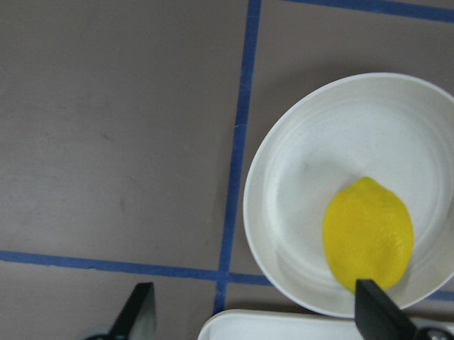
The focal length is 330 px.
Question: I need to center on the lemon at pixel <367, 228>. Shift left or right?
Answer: right

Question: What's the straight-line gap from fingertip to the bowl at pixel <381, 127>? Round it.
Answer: ~0.18 metres

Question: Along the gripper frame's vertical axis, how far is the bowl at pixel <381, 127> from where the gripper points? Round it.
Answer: 0.08 metres up

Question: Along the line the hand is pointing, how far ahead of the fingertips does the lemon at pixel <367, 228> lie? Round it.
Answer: ~0.07 metres

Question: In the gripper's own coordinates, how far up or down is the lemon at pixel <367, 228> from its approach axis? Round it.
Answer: 0.01 metres up

